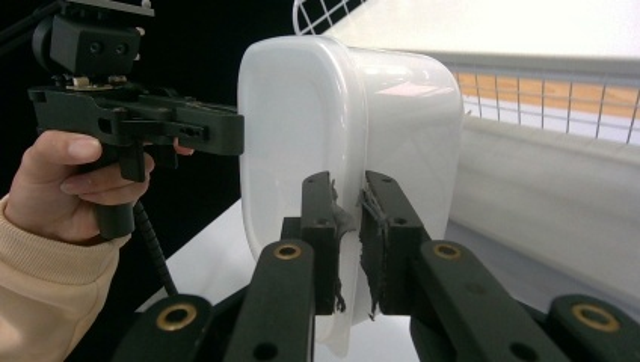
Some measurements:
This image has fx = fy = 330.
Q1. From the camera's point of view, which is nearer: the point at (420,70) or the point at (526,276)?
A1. The point at (420,70), by the look of it.

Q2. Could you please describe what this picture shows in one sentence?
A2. A white plastic container with rounded corners is held up between black gripper jaws in the foreground, while a hand in a cream-coloured sleeve holds another black gripper device at the left.

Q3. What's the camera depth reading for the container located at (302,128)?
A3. That's 145 mm.

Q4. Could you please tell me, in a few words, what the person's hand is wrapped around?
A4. The handle of a black device

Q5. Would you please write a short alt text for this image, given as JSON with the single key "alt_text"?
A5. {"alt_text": "Black gripper jaws at the edge of a white plastic container, with a hand holding a second black gripper device on the left"}

